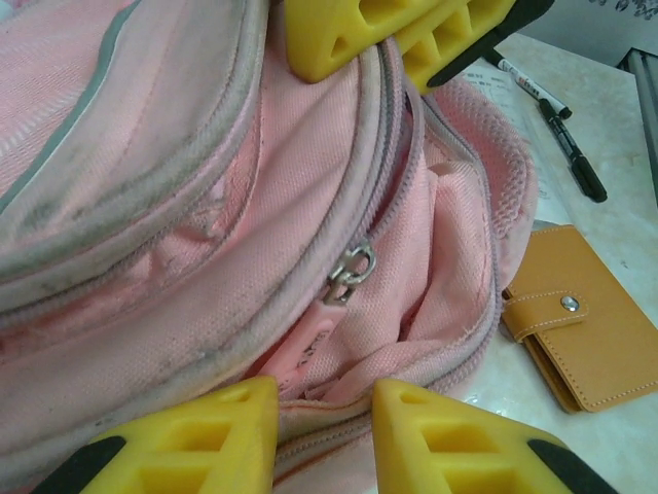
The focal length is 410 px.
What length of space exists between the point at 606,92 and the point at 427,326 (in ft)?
1.64

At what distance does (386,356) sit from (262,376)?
2.9 cm

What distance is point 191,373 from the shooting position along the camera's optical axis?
0.08 meters

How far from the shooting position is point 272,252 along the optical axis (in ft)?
0.28

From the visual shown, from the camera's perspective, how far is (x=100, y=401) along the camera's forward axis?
76mm

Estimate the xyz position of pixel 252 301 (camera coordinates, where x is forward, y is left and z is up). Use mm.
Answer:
(82, 14, -10)

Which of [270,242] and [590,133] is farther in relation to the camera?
[590,133]

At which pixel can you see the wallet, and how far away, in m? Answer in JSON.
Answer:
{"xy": [586, 329], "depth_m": 0.217}

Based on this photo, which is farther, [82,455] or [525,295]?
[525,295]

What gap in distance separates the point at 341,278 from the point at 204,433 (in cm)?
4.1

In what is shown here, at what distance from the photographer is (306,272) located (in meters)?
0.08

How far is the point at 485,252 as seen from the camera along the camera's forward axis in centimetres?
10.6

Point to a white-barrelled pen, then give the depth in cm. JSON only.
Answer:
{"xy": [524, 82], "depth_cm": 41.9}

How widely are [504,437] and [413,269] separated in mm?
46

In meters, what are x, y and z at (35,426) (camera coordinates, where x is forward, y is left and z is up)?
(0.075, 0.054, -0.033)

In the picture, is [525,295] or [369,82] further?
[525,295]

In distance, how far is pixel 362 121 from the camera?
9.4cm

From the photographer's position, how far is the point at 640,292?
26.5 cm

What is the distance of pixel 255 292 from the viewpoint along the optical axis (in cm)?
8.2
